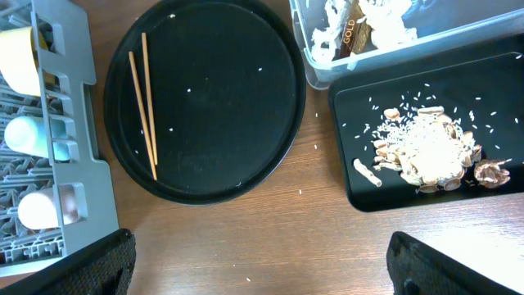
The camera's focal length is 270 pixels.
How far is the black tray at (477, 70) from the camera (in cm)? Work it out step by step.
Physical span ≈ 19.9 cm
Edge pixels: (424, 59), (452, 200)
Span in the image = sqrt((452 - 424)^2 + (200 - 59)^2) = 144 px
Distance from the camera = focal length * physical span / span in the image = 270 * 19.9 / 144 = 37.3 cm
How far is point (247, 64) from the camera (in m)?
0.441
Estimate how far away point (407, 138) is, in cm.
37.8
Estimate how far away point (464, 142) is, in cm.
36.1
